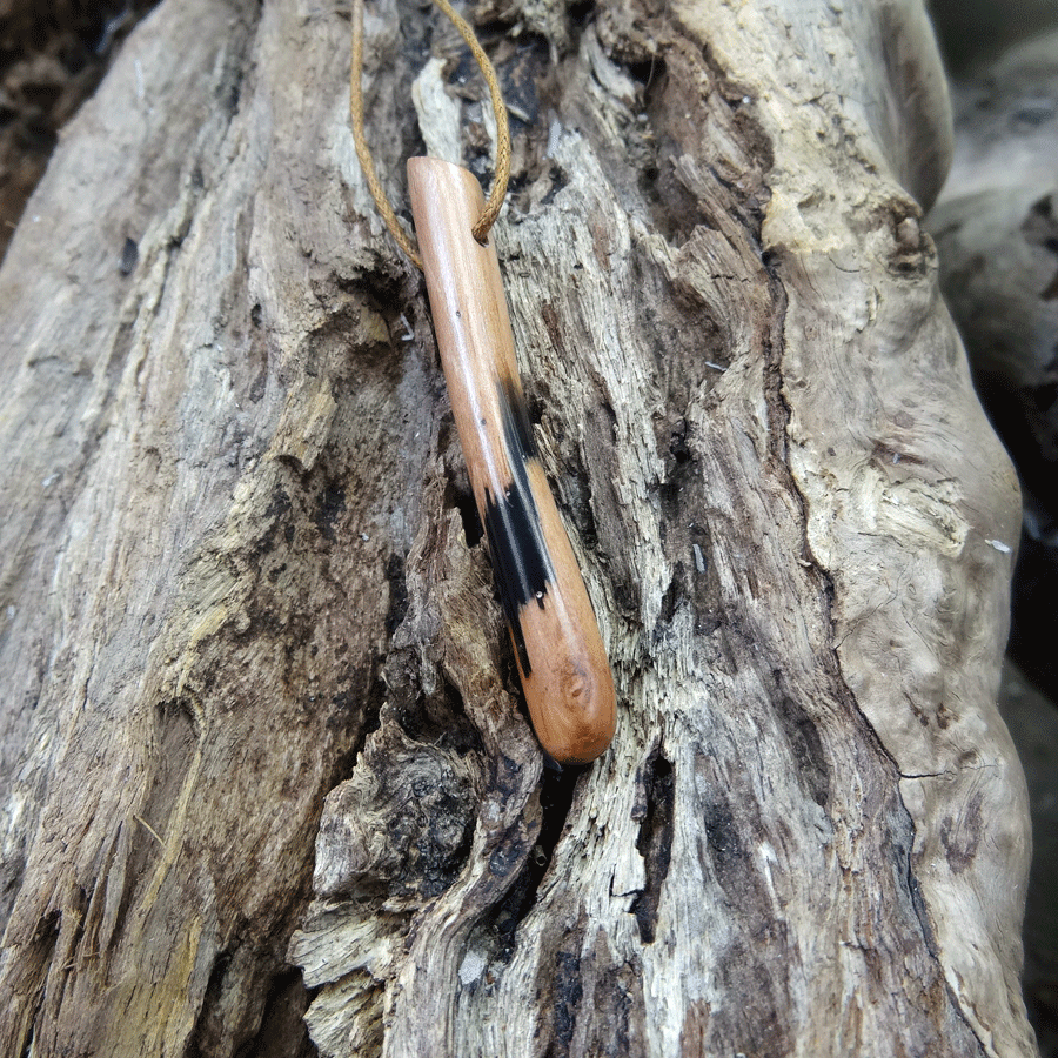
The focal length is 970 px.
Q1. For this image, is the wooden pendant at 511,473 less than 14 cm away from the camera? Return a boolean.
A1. True

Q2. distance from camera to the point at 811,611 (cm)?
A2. Looks like 9.4 cm.

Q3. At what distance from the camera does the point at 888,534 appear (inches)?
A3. Depth: 3.8 in.

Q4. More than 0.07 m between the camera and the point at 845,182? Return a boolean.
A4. True

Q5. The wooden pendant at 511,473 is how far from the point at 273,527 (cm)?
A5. It comes to 2.7 cm.

